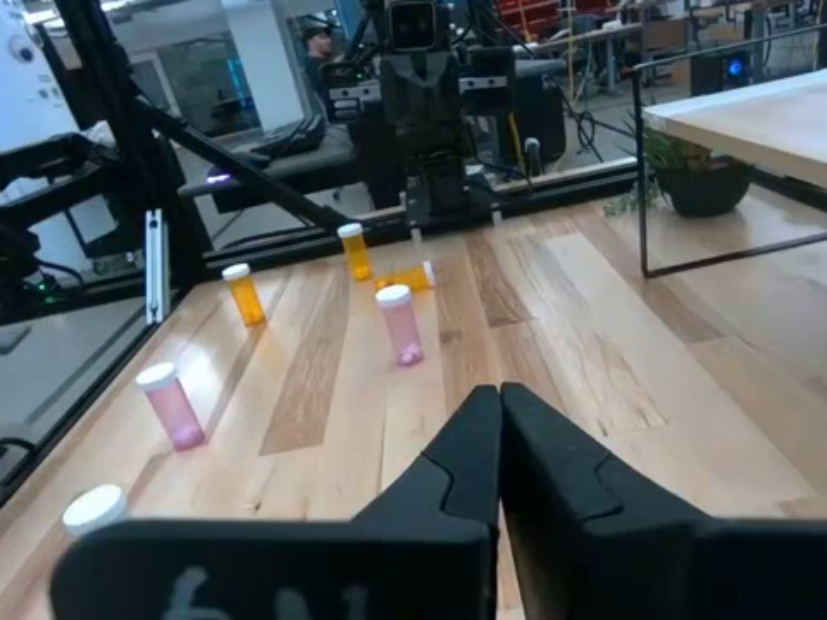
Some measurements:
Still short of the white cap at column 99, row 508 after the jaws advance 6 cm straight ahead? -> Yes
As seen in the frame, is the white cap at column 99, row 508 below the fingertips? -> Yes.
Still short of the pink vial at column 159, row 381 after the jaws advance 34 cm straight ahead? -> No
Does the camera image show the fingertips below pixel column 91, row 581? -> No.
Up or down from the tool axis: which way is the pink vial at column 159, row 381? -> The gripper should go down.
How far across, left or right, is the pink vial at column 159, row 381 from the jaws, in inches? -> Approximately 8.2 in left.
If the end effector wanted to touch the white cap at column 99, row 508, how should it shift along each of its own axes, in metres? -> Move the gripper 0.180 m left, 0.129 m down and 0.123 m forward.
